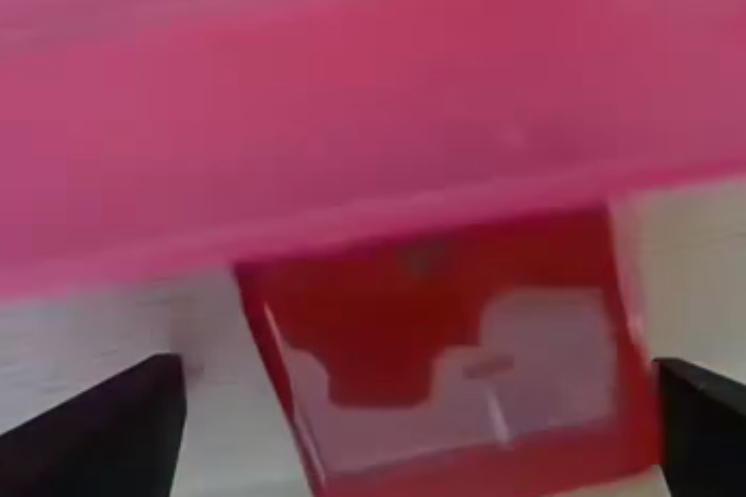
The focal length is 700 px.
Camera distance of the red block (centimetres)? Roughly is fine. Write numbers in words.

nine centimetres

